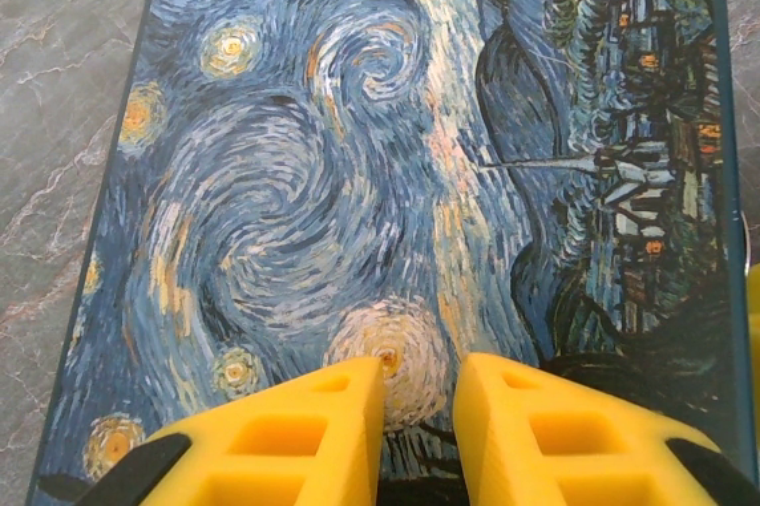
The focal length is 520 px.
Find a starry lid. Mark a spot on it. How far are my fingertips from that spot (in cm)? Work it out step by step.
Where the fingertips would meet: at (425, 381), depth: about 9.4 cm
Starry lid: at (331, 134), depth: about 10.9 cm
Forward = object depth - fingertip depth = 10.9 - 9.4 = 1.5 cm
Right of the fingertips: about -1.9 cm
Down from the fingertips: about -4.6 cm
Total distance = sqrt(forward^2 + right^2 + down^2) = sqrt(1.5^2 + (-1.9)^2 + (-4.6)^2) = 5.2 cm
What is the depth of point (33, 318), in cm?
18.1
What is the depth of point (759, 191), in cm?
14.6
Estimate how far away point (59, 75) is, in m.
0.201
